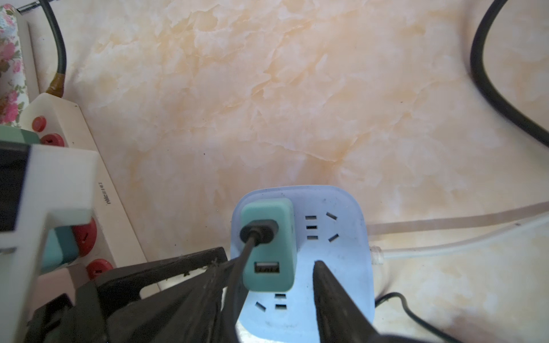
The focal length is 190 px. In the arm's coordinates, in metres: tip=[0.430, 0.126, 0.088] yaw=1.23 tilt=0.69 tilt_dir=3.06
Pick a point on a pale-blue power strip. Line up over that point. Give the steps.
Pale-blue power strip: pixel (330, 225)
Spot straight below the gripper: (269, 274)
Gap right in the image ~ 0.036 m
Gap up in the image ~ 0.019 m
Image right, in the arm's axes = (cos(yaw), sin(yaw)) = (cos(1.23), sin(1.23)) = (0.334, 0.942)
Image up, in the arm's axes = (-sin(yaw), cos(yaw)) = (-0.942, 0.334)
Move = gap right * image right + gap up * image up = 0.036 * (0.334, 0.942) + 0.019 * (-0.942, 0.334) = (-0.006, 0.040) m
New position = tip + move = (0.430, 0.126) + (-0.006, 0.040) = (0.424, 0.166) m
Distance to move = sqrt((-0.006)**2 + 0.040**2) = 0.040 m
Lined up before moving (within 0.02 m)? 0.040 >= 0.02, so no
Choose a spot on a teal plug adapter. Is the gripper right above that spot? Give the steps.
Teal plug adapter: pixel (281, 249)
Spot straight below the gripper: (269, 274)
Gap right in the image ~ 0.007 m
Gap up in the image ~ 0.011 m
Image right, in the arm's axes = (cos(yaw), sin(yaw)) = (cos(1.23), sin(1.23)) = (0.334, 0.942)
Image up, in the arm's axes = (-sin(yaw), cos(yaw)) = (-0.942, 0.334)
Move = gap right * image right + gap up * image up = 0.007 * (0.334, 0.942) + 0.011 * (-0.942, 0.334) = (-0.008, 0.010) m
New position = tip + move = (0.430, 0.126) + (-0.008, 0.010) = (0.422, 0.136) m
Distance to move = sqrt((-0.008)**2 + 0.010**2) = 0.013 m
Lined up (within 0.02 m)? 0.013 < 0.02, so yes
